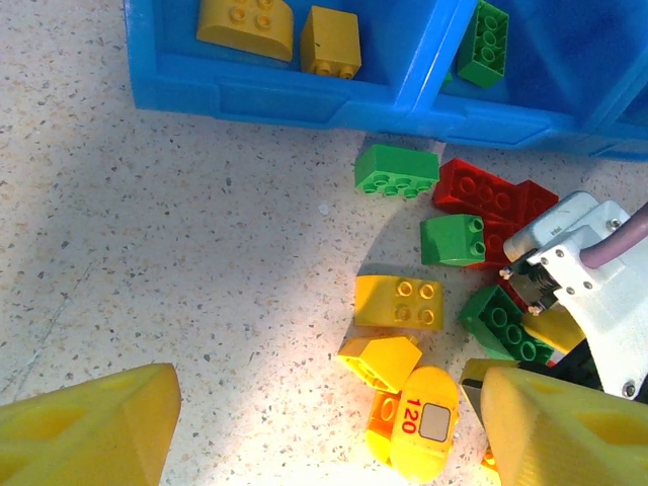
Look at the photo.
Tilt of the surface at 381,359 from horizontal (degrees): 1
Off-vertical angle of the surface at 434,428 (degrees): 89
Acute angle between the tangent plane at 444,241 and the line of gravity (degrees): 28
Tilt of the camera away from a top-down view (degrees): 23
